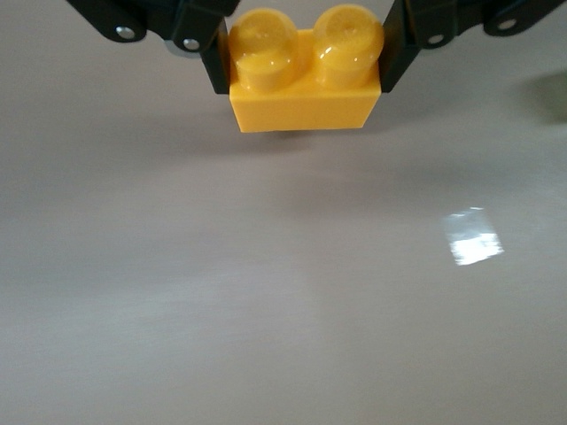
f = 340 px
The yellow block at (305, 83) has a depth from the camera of one hundred thirty-seven millimetres.
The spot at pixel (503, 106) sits two hundred ten millimetres from the camera.
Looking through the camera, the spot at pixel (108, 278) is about two hundred eleven millimetres away.
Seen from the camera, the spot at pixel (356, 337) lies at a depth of one hundred ninety-nine millimetres.
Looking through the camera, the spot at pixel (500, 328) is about one hundred ninety-five millimetres away.
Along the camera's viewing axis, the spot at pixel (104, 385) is two hundred four millimetres out.
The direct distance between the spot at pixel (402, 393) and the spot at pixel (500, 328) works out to sixty-seven millimetres.
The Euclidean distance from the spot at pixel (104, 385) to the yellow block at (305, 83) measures two hundred six millimetres.
